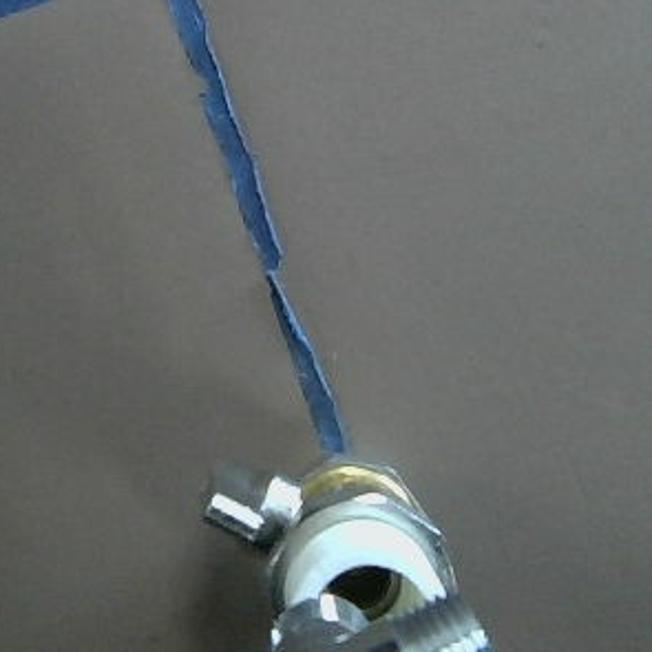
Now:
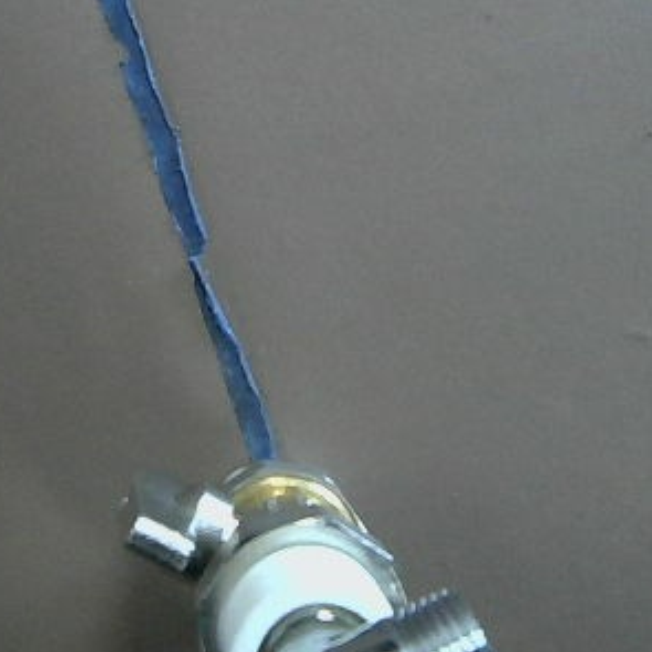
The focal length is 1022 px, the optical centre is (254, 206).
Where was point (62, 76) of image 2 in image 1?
[148, 106]
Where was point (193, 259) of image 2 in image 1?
[270, 273]
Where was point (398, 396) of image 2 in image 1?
[461, 398]
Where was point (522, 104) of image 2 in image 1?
[573, 127]
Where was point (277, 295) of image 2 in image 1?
[347, 305]
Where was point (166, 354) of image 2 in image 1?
[247, 360]
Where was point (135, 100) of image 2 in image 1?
[215, 128]
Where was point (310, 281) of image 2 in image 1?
[378, 292]
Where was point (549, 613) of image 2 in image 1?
[602, 597]
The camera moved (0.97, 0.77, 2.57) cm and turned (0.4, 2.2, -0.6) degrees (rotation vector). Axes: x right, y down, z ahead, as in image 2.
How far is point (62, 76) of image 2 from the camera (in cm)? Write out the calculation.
Same point in image 1: (148, 106)
Lens distortion: small
Corrected for the turn = (148, 106) rotated by (-0.4, -2.2, 0.6) degrees = (109, 111)
Disparity in x = 109 − 62 = 47 px
Pixels from centre = 109 − 254 = -145 px
Depth = (focal length × move right − pixels from centre × move ahead) / disparity = (1022 × 0.97 − (-145) × 2.57) / 47 = (991.34 − (-372.65)) / 47 = 1363.99 / 47 = 29.0 cm
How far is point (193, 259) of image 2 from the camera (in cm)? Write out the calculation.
Same point in image 1: (270, 273)
Lens distortion: small
Corrected for the turn = (270, 273) rotated by (-0.4, -2.2, 0.6) degrees = (230, 280)
Disparity in x = 230 − 193 = 37 px
Pixels from centre = 230 − 254 = -24 px
Depth = (focal length × move right − pixels from centre × move ahead) / disparity = (1022 × 0.97 − (-24) × 2.57) / 37 = (991.34 − (-61.68)) / 37 = 1053.02 / 37 = 28.5 cm
